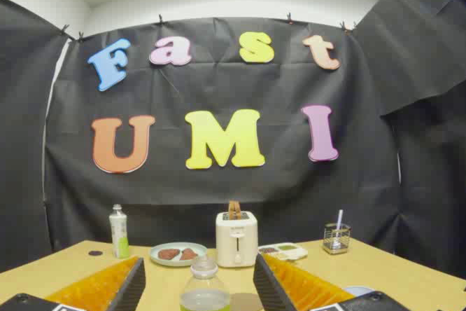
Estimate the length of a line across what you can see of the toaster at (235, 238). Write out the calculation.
Physical span ≈ 11.8 cm
Endpoints: (216, 239), (258, 238)
Apparent span = √((258 - 216)² + (239 - 238)²) = 42 px
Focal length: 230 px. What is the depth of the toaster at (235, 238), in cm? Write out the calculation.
Distance = focal length × physical span / apparent span = 230 × 11.8 / 42 = 64.6 cm
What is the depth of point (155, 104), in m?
0.949
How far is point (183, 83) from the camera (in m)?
0.952
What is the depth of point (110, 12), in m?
1.082
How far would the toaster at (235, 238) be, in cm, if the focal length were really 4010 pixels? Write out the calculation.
Distance = focal length × physical span / apparent span = 4010 × 11.8 / 42 = 1126.6 cm
